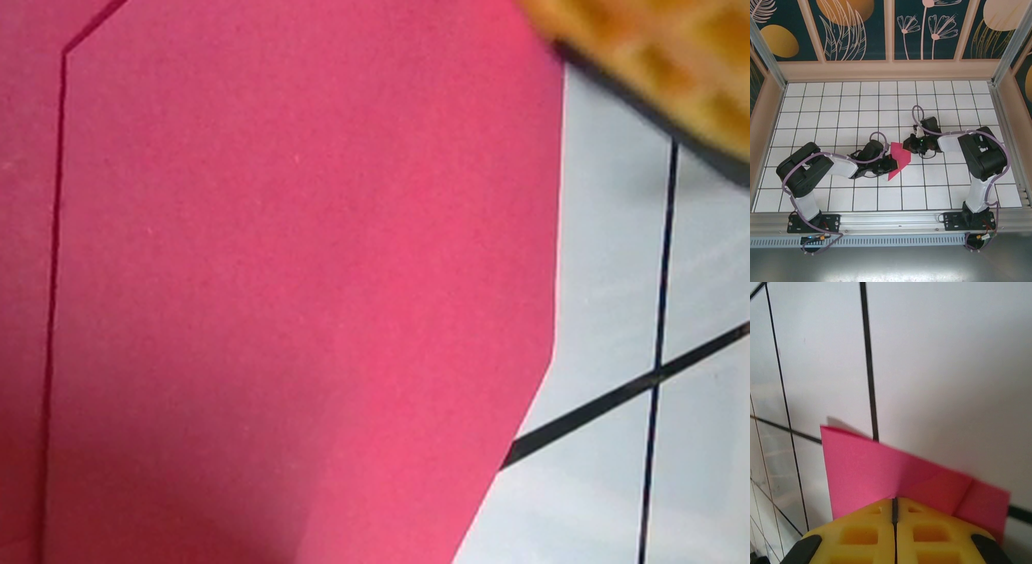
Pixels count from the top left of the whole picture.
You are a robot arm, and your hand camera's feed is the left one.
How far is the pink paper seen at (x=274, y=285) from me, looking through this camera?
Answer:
8.5 centimeters
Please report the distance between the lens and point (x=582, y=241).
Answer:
14.2 centimeters
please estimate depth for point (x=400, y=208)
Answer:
10.1 centimeters
